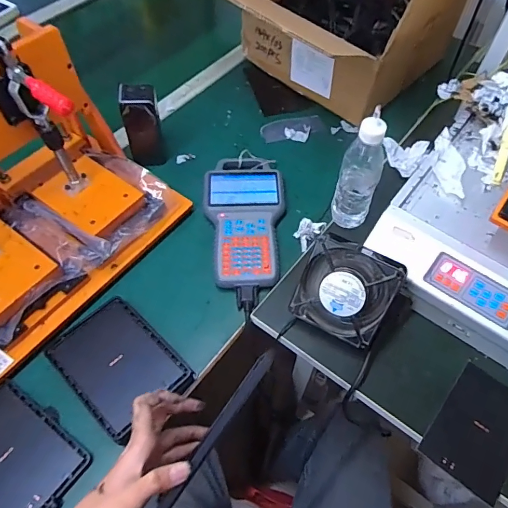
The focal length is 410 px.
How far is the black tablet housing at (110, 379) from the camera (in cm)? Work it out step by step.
Edges: (47, 349), (128, 439)
Actual size ≈ 16.0 cm
Size in pixels = √((128 − 47)² + (439 − 349)²) = 121 px
Depth = focal length × actual size ÷ size in pixels = 410 × 16.0 ÷ 121 = 54.2 cm
